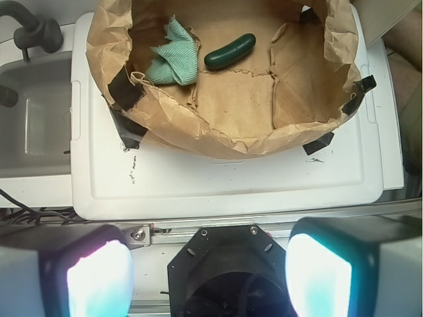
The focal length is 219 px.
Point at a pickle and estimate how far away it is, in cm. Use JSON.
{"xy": [230, 51], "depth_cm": 27.0}
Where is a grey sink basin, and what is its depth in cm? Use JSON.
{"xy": [32, 125], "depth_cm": 30.1}
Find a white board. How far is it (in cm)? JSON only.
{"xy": [231, 178], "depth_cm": 28.1}
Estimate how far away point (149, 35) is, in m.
0.290
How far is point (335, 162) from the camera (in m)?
0.278
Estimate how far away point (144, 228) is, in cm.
27.8
